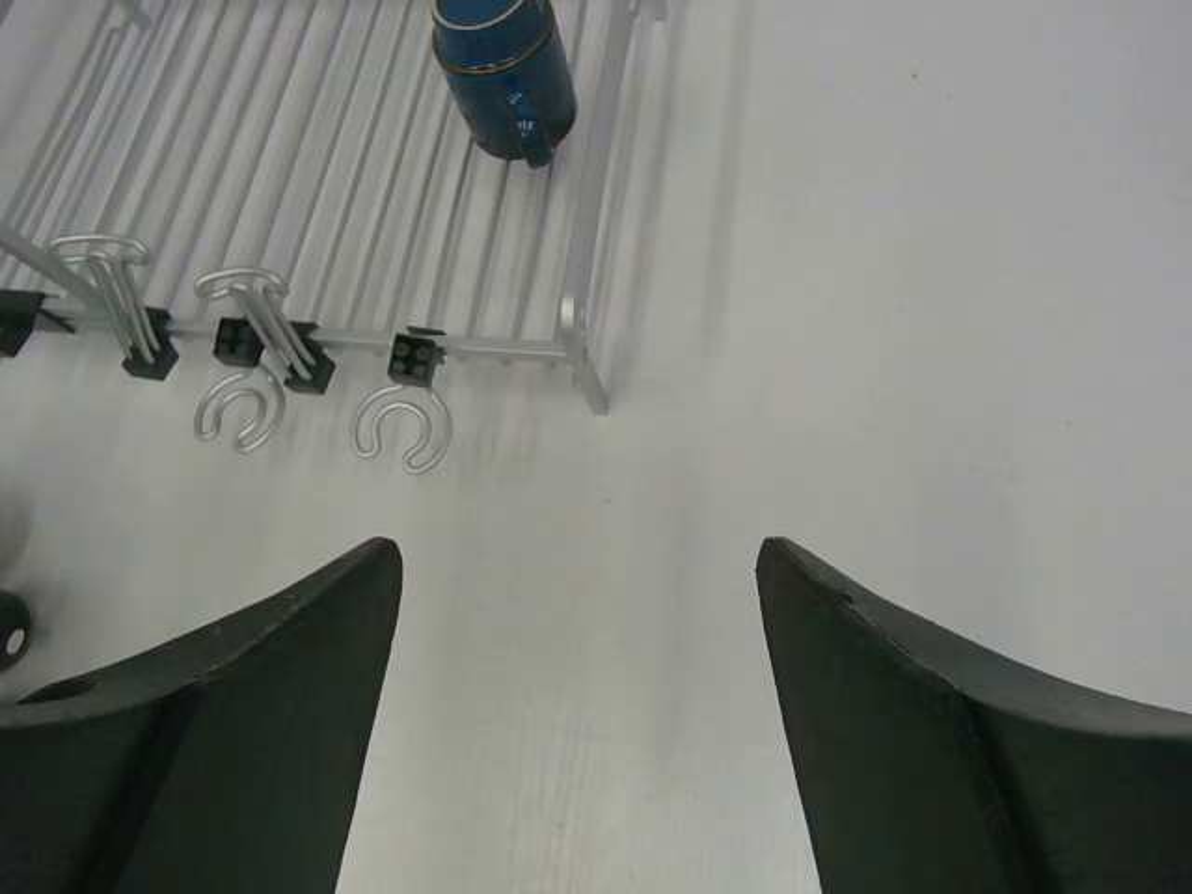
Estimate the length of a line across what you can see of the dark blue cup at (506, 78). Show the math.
Real size ≈ 6.1 cm
Edge pixels: (452, 92), (566, 64)
Size in pixels = √((566 − 452)² + (92 − 64)²) = 117 px
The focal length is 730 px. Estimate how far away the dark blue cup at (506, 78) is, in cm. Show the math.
Depth = focal length × real size ÷ size in pixels = 730 × 6.1 ÷ 117 = 38.1 cm
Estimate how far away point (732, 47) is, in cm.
47.9
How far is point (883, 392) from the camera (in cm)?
38.5
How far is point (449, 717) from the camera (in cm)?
36.0
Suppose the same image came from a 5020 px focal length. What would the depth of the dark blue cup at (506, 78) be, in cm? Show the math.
Depth = focal length × real size ÷ size in pixels = 5020 × 6.1 ÷ 117 = 261.7 cm
